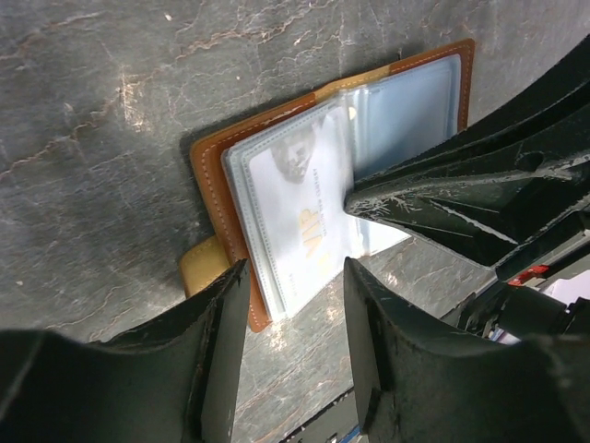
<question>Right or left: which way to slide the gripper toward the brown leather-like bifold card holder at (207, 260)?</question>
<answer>Left.</answer>
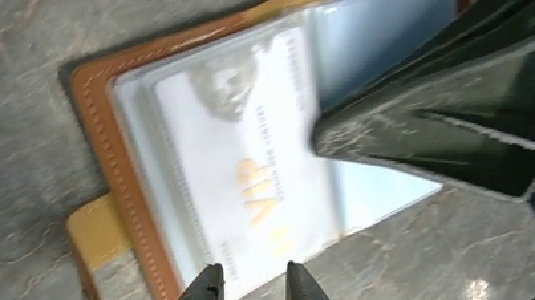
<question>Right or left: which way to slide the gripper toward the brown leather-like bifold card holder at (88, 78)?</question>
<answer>Left.</answer>
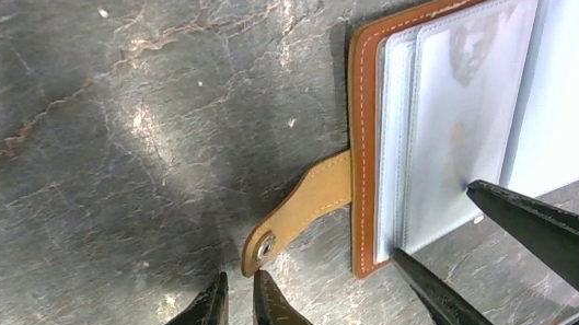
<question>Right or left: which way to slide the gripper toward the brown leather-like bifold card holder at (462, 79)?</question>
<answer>Right.</answer>
